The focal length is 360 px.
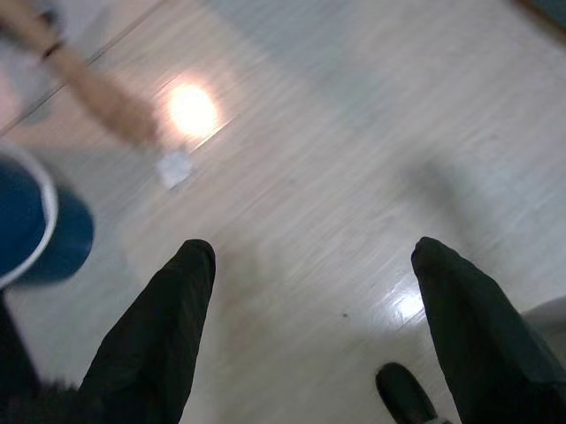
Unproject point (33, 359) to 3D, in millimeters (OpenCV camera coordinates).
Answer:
(-536, 313, 759)

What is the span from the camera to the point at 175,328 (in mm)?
69

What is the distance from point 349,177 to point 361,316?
26.2 cm

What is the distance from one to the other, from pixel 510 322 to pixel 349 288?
59.2 centimetres

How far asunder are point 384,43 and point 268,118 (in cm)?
30.9

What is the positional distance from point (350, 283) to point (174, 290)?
0.60 m

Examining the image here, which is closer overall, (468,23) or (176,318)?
(176,318)

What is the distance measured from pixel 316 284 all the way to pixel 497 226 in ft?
1.09

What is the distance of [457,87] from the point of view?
74.2 centimetres

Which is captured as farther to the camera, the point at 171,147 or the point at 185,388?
the point at 171,147

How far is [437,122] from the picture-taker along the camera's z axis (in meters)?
0.72

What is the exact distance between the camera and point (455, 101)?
731 millimetres

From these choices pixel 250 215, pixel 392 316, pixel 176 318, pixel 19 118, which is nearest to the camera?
pixel 176 318

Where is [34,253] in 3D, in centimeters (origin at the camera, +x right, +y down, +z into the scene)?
(-44.2, 7.5, 63.0)

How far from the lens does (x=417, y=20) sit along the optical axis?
2.632 feet

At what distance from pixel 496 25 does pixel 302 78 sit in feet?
1.42

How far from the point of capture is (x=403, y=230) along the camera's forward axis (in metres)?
0.65

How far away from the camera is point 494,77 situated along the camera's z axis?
0.74m

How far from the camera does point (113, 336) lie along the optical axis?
65 mm

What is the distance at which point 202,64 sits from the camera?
2.827 feet

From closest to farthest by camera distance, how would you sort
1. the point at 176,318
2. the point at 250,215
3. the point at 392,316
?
the point at 176,318 → the point at 392,316 → the point at 250,215

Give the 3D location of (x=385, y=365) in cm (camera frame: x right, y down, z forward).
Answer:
(16.4, 25.7, 60.0)

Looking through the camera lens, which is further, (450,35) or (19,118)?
(19,118)
